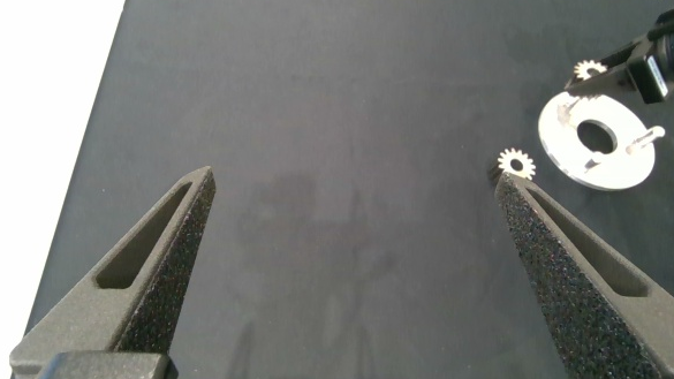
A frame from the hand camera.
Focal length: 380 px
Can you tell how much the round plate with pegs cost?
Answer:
No, I can't tell its price from the photo.
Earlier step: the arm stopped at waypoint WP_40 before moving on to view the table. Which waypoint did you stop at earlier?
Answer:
WP_40
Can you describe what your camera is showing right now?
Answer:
Two dark, speckled gripper fingers reach over a dark surface, with a pale round plate with pegs, small pale gears and part of a black device at the upper right.
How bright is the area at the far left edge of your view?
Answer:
Very bright, washed out to white.
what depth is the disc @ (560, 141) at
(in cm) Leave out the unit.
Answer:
46.1
